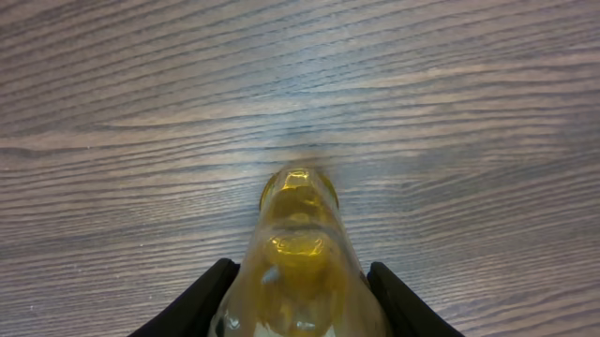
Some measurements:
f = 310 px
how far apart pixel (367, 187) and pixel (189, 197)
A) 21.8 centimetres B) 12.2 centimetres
B
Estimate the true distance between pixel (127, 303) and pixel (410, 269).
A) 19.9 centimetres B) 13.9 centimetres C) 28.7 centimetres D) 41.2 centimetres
A
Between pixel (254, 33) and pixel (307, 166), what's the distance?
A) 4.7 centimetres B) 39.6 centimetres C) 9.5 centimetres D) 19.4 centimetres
C
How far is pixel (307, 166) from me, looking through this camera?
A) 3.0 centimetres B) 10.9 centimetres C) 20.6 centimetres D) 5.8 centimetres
C
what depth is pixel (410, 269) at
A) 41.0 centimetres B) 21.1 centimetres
B
